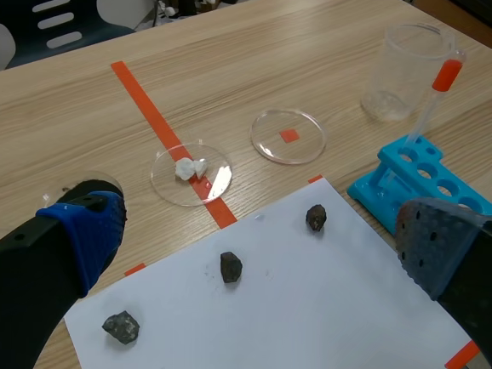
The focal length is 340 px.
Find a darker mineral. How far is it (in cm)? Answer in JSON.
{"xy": [122, 326], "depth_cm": 26.1}
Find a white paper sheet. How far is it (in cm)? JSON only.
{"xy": [324, 322], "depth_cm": 28.4}
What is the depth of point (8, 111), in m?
0.420
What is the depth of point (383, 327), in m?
0.282
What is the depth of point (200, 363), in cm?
26.5
